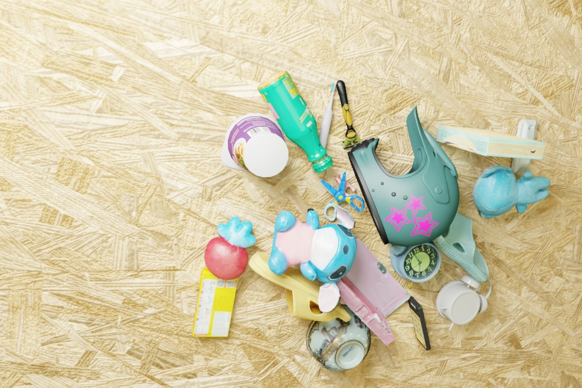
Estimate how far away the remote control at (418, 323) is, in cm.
124.0
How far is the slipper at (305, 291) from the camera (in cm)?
108.0
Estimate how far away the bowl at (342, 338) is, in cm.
116.0
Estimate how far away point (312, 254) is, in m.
0.973
